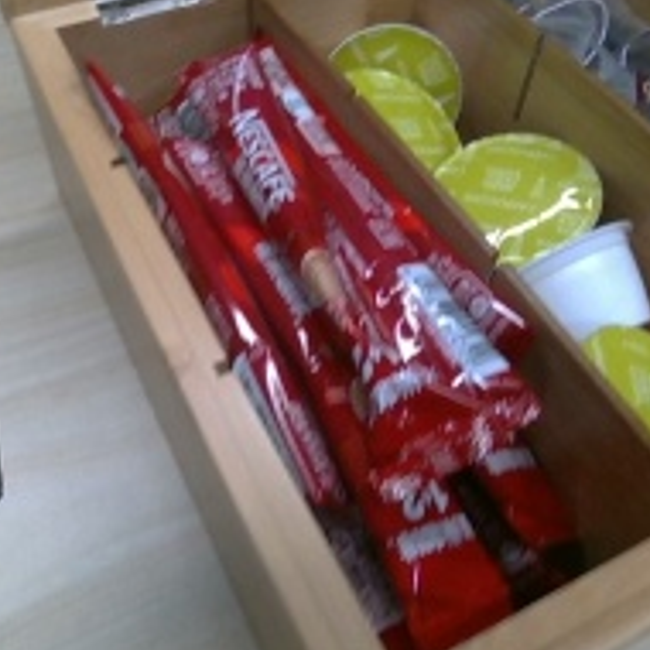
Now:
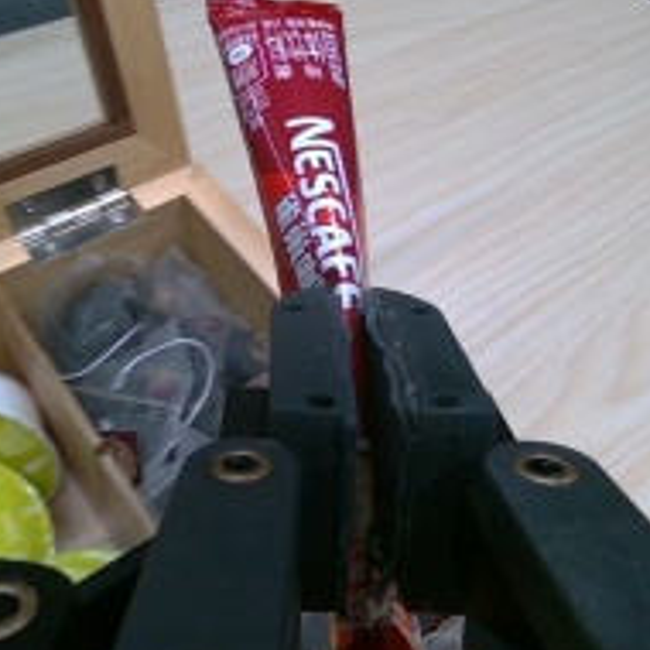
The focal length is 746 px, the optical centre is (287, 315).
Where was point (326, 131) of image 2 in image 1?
out of view
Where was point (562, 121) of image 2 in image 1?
out of view
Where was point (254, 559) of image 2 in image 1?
on the gripper
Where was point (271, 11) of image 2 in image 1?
out of view
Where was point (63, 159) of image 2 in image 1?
out of view
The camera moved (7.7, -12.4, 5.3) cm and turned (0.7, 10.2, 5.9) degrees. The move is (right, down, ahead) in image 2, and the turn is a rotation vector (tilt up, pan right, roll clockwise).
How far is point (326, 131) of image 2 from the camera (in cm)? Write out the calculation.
In image 1: out of view, so can't triangulate
Depth ≈ 11.3 cm
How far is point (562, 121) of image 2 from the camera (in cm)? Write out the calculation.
In image 1: out of view, so can't triangulate
Depth ≈ 42.1 cm
